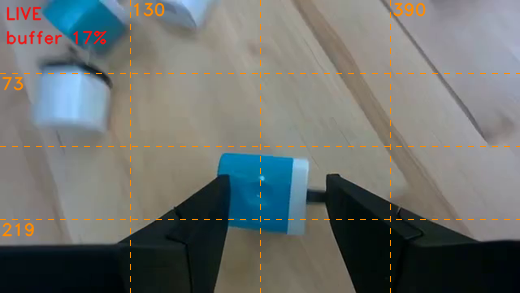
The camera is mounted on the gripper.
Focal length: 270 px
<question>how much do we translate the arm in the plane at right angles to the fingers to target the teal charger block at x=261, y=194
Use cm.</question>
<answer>0.9 centimeters to the left; 0.3 centimeters down</answer>
